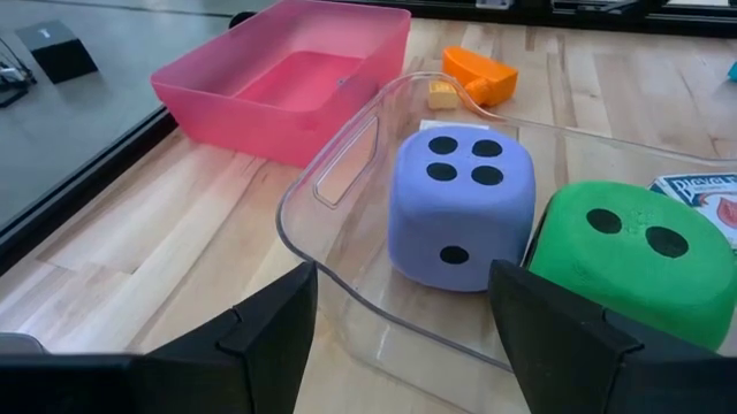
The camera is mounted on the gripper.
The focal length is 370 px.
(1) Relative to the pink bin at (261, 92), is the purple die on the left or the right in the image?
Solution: right
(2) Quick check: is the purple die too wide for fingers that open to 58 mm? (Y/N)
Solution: Y
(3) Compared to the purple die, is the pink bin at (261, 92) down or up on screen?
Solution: up
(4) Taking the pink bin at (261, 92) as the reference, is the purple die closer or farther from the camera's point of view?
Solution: closer
